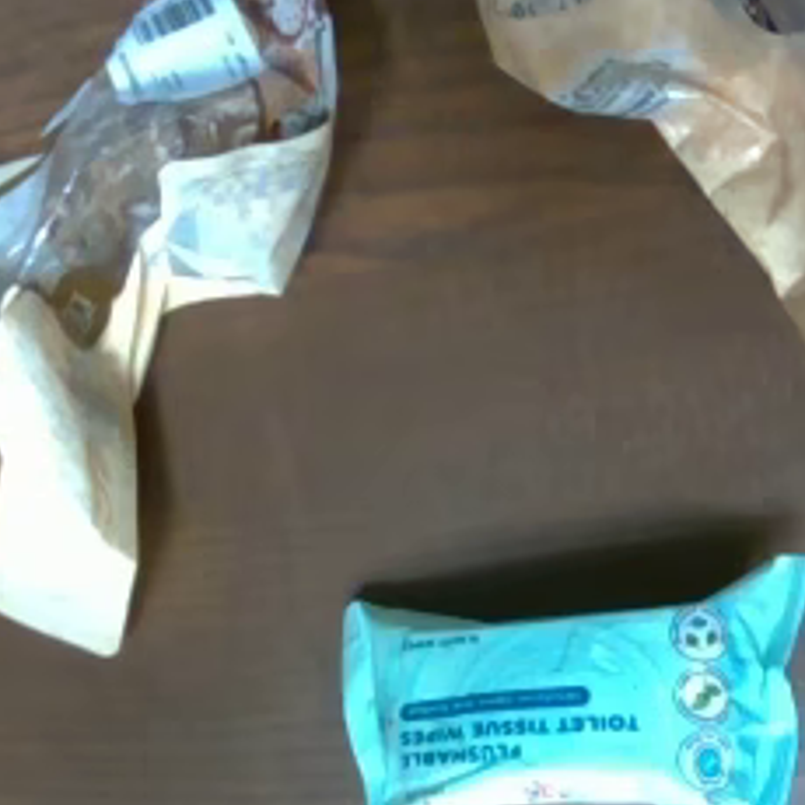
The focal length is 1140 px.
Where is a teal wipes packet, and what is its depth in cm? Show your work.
Pixel: (600, 708)
Edges: (350, 748), (797, 726)
Size in pixels = √((797 − 350)² + (748 − 726)²) = 448 px
Real size ≈ 11.4 cm
Depth = focal length × real size ÷ size in pixels = 1140 × 11.4 ÷ 448 = 29.0 cm
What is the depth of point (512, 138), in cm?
32.3
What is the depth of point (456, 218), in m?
0.329
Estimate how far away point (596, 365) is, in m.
0.318
